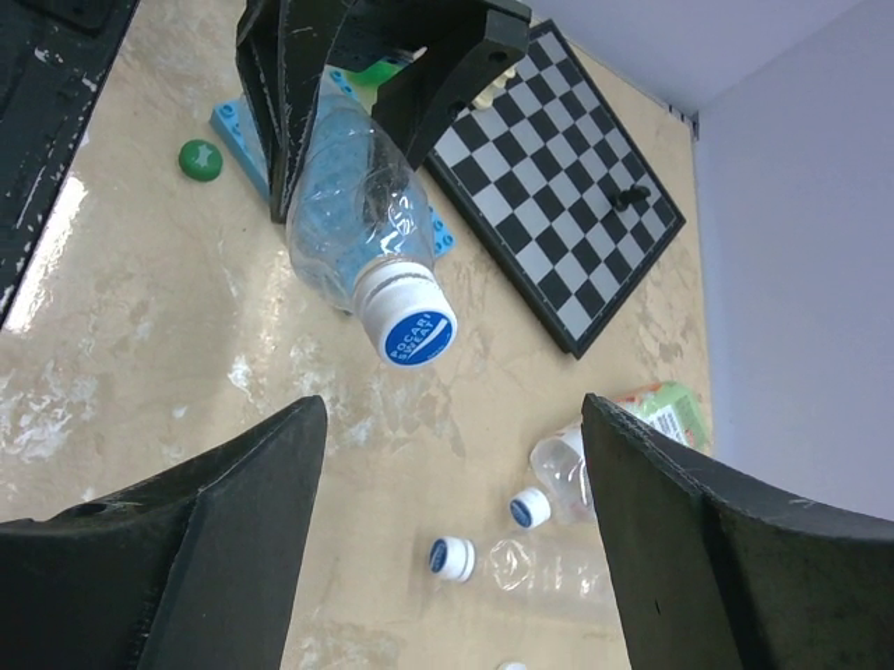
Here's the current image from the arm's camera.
1. What's the remaining forward stroke to the bottle at pixel <553, 578>?
Options: 0.087 m | 0.050 m
0.050 m
2. Which way is the white cap at pixel <401, 306> from the gripper, left or right?
Options: left | right
left
3. sideways offset the bottle at pixel <553, 578> vs gripper
Options: left by 0.076 m | right by 0.076 m
right by 0.076 m
